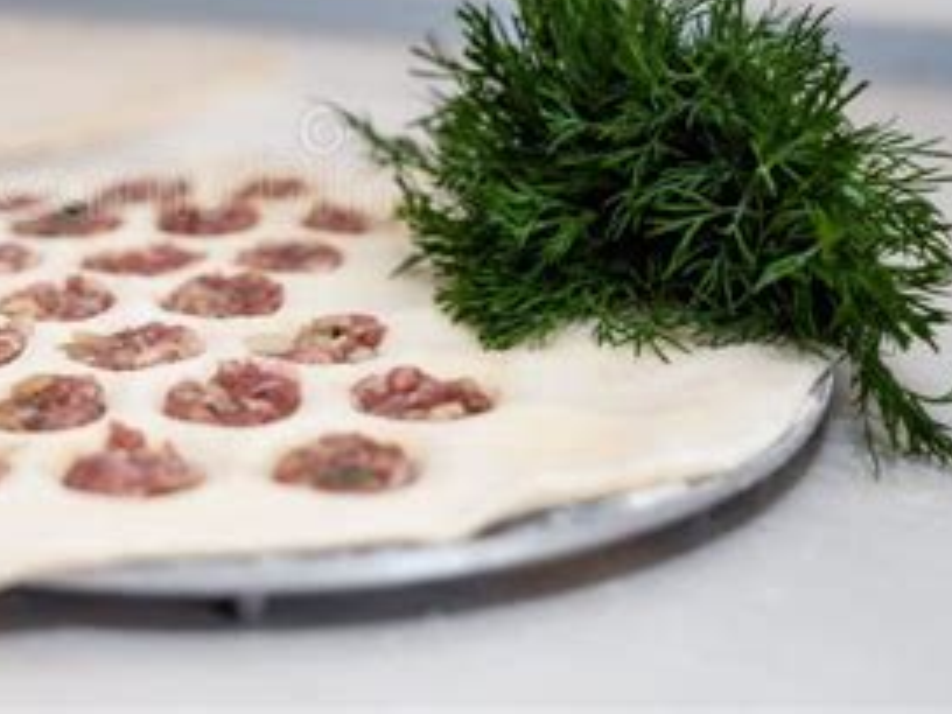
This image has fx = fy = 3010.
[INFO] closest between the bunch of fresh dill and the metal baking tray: The metal baking tray.
